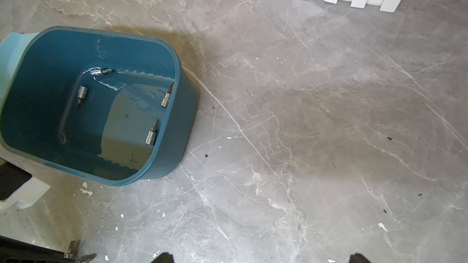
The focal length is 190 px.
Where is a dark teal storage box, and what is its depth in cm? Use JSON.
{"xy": [88, 141], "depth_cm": 29.2}
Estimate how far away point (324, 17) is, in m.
0.264
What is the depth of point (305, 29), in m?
0.267
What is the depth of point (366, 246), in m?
0.211
